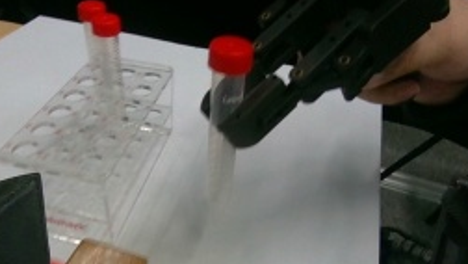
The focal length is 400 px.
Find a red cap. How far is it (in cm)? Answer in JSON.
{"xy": [231, 49], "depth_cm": 18.7}
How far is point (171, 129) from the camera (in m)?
0.415
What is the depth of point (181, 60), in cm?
52.7
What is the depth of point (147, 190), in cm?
34.9
